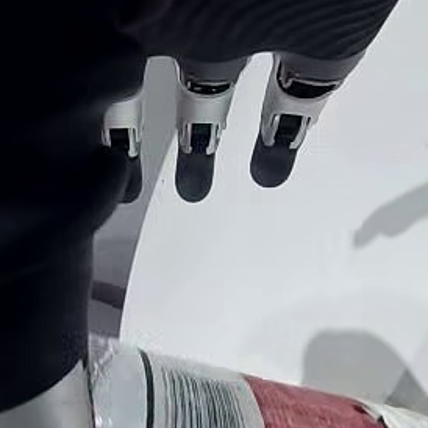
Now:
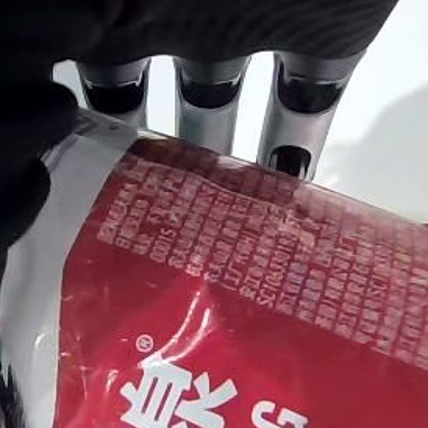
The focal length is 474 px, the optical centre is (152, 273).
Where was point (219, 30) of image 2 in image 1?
on the gripper
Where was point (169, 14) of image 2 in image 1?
on the gripper
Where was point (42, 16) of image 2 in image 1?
on the gripper
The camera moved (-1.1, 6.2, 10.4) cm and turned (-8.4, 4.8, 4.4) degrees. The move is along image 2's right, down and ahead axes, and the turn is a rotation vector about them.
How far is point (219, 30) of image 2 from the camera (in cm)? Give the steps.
Same point in image 1: it moves with the camera, so can't triangulate
Depth ≈ 7.0 cm
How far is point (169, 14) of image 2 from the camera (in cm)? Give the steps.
Same point in image 1: it moves with the camera, so can't triangulate
Depth ≈ 6.6 cm
